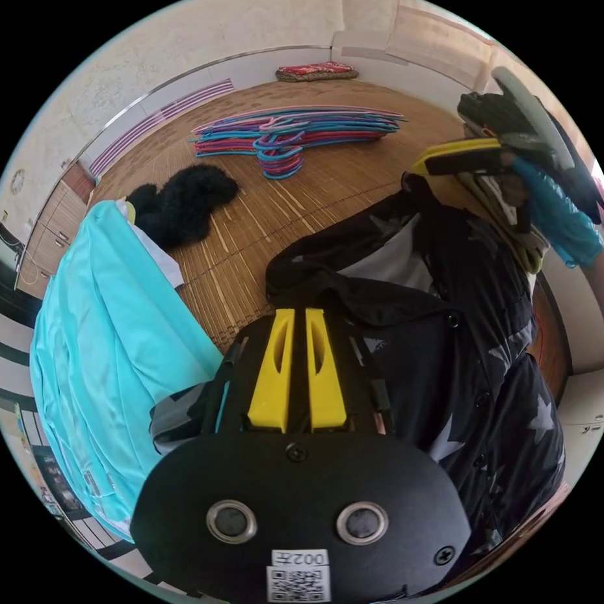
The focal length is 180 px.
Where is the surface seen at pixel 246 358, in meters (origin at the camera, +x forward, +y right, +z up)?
(0.083, -0.027, -0.027)

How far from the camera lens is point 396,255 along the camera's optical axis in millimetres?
198

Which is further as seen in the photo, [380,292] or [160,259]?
[160,259]

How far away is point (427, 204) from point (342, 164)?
0.188 meters

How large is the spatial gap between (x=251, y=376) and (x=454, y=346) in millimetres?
201

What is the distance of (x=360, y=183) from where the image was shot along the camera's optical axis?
0.273 meters

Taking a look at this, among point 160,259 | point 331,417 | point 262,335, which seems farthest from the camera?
point 160,259

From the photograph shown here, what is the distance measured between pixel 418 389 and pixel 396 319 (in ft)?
0.240

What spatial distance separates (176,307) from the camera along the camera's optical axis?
187 mm

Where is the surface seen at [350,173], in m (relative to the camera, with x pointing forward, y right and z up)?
(0.285, 0.087, 0.238)

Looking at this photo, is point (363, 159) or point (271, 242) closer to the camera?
point (271, 242)

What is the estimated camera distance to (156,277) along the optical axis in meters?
0.183

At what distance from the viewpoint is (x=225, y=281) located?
0.743 ft

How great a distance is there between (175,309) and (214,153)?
43.7cm

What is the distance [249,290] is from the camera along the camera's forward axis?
219 millimetres

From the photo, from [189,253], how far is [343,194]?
0.261 meters

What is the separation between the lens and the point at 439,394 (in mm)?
140

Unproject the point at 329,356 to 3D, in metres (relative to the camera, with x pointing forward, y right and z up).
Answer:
(0.084, 0.013, -0.026)

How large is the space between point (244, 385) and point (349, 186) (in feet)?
1.055

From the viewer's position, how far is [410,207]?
21.4 cm

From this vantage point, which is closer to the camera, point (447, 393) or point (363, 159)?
point (447, 393)

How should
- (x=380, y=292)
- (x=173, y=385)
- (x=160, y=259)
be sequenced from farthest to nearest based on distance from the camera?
1. (x=160, y=259)
2. (x=380, y=292)
3. (x=173, y=385)

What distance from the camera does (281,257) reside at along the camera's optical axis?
8.17 inches
